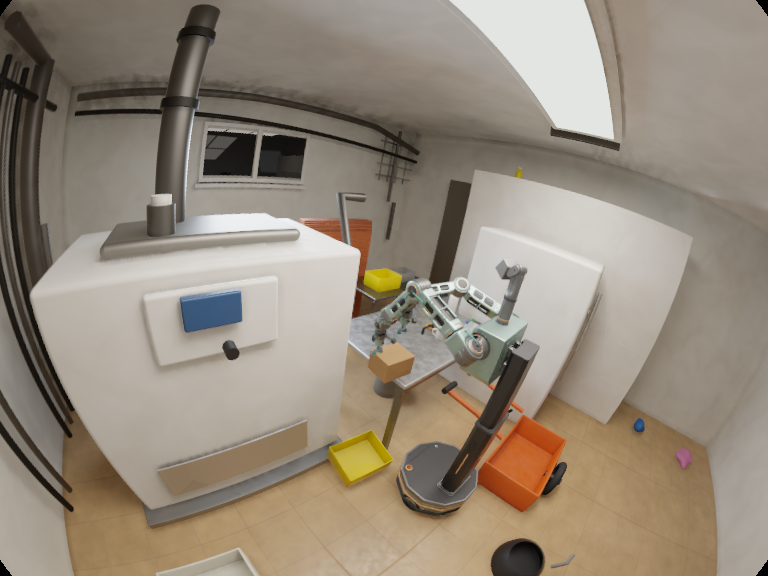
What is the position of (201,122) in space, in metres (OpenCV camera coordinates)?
(-2.191, -1.987, 2.503)

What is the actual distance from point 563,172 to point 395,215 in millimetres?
3184

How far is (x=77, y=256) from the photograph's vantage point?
0.724m

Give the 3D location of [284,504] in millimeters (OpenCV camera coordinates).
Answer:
(-661, 1438, 1418)

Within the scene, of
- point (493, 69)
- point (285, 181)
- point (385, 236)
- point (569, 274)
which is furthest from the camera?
point (385, 236)

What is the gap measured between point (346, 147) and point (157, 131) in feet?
9.181

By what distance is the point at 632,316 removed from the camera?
217.9 cm

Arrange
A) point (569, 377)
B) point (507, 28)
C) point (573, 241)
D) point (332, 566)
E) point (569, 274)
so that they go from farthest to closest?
point (569, 377)
point (573, 241)
point (569, 274)
point (332, 566)
point (507, 28)

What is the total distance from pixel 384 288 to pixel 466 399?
5.006 feet

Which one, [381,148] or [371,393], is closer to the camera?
[371,393]

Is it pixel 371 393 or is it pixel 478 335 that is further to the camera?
pixel 371 393

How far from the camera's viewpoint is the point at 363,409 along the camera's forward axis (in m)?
2.447

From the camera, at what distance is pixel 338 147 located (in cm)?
397.2

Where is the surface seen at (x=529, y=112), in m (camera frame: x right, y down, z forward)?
(1.451, -1.750, 2.192)

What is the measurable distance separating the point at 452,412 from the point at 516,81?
9.869ft

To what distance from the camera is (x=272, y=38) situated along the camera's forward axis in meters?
1.418

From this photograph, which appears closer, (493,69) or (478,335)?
(478,335)

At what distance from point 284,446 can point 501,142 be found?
4.664 metres

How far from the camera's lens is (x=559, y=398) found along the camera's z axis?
287.0cm

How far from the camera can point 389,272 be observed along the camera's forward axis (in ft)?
11.358

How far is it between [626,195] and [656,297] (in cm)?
148.0

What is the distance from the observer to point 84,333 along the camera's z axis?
0.609 m

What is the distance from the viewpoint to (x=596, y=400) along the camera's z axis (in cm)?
250.9
